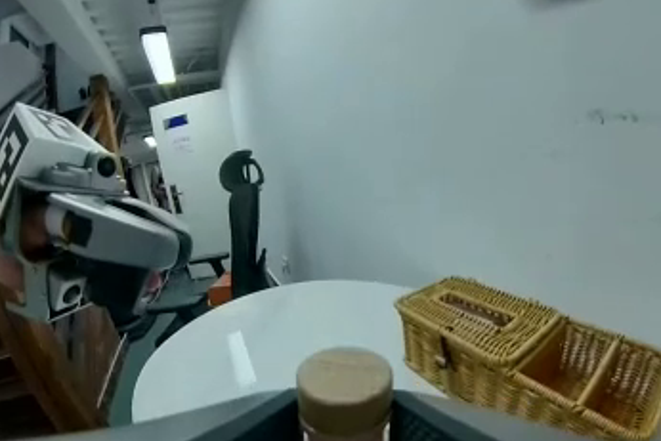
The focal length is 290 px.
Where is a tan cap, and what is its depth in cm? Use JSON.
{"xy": [346, 386], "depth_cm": 9.3}
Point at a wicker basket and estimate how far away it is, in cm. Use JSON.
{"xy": [469, 333], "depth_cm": 30.1}
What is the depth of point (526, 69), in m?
0.32
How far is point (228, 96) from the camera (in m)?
2.79
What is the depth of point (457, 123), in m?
0.47
